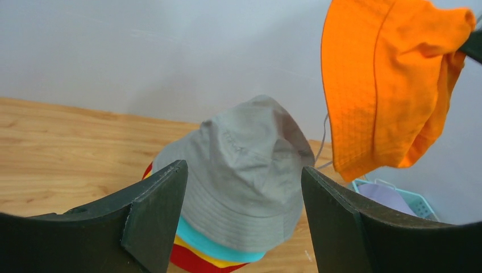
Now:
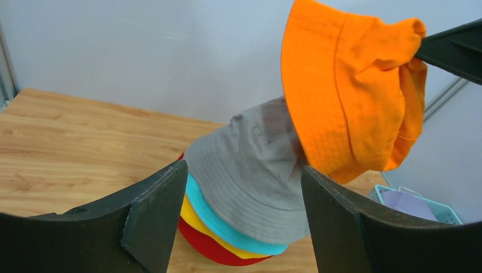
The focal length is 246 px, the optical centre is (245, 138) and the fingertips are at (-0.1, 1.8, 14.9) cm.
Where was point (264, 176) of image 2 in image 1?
[236, 184]
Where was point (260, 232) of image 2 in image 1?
[235, 241]
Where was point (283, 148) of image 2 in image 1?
[256, 154]
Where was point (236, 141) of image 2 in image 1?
[206, 148]
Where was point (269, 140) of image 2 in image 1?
[241, 146]
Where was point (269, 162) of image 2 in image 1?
[241, 170]
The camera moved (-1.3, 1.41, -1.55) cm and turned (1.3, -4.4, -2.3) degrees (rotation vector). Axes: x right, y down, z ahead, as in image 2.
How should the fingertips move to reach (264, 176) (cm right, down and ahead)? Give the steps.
In image 1: (236, 184)
Lens distortion: small
Without the rotation = (236, 184) rotated by (-1.3, 4.4, 2.3) degrees = (253, 190)
Disparity in y = 190 - 176 = 14 px
Pixels from centre = 190 - 138 = 52 px
Depth = (focal length · move down - pixels from centre · move ahead) / disparity = (246 · 1.41 - 52 · (-1.55)) / 14 = (346.86 - (-80.6)) / 14 = 427.46 / 14 = 30.5 cm
Right of the camera = (x - centre x) · depth / focal length = (264 - 245) · 30.5 / 246 = 2.4 cm
Down from the camera = (y - centre y) · depth / focal length = (176 - 138) · 30.5 / 246 = 4.7 cm
From the fingertips = (right, down, depth) - fingertips = (2.4, 4.7, 30.5) - (-0.1, 1.8, 14.9) = (2.5, 2.9, 15.6) cm
If I closed now, would that point be between the fingertips? no
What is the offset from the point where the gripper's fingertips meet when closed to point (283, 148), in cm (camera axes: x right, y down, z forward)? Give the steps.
In image 1: (256, 154)
Lens distortion: small
Without the rotation = (256, 154) rotated by (-1.3, 4.4, 2.3) degrees = (274, 161)
Disparity in y = 161 - 148 = 13 px
Pixels from centre = 161 - 138 = 23 px
Depth = (focal length · move down - pixels from centre · move ahead) / disparity = (246 · 1.41 - 23 · (-1.55)) / 13 = (346.86 - (-35.65)) / 13 = 382.51 / 13 = 29.4 cm
Right of the camera = (x - centre x) · depth / focal length = (283 - 245) · 29.4 / 246 = 4.5 cm
Down from the camera = (y - centre y) · depth / focal length = (148 - 138) · 29.4 / 246 = 1.2 cm
From the fingertips = (right, down, depth) - fingertips = (4.5, 1.2, 29.4) - (-0.1, 1.8, 14.9) = (4.6, -0.6, 14.5) cm
If I closed now, would that point be between the fingertips? no
